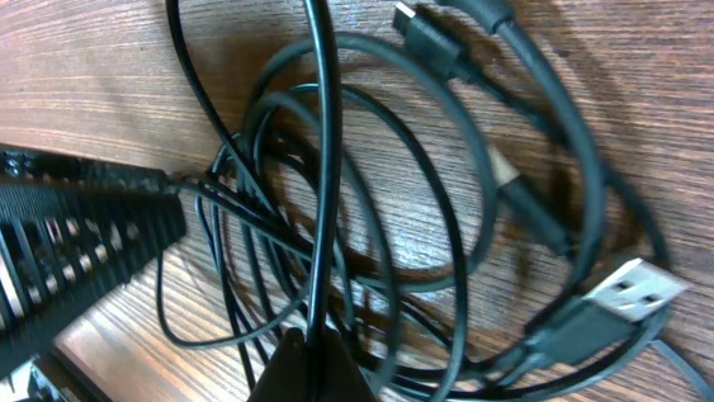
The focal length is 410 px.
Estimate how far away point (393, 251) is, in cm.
13.2
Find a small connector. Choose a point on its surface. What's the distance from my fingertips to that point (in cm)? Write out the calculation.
Where the fingertips would meet: pixel (313, 347), depth ≈ 9.5 cm
Small connector: pixel (590, 320), depth ≈ 9.3 cm
Ahead = object depth − fingertip depth = 9.3 − 9.5 = -0.2 cm
Right of the fingertips ≈ 6.3 cm
Down from the fingertips ≈ -0.7 cm
Straight-line distance = √(ahead² + right² + down²) = √((-0.2)² + 6.3² + (-0.7)²) = 6.3 cm
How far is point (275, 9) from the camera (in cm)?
13.3
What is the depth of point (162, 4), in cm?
16.8
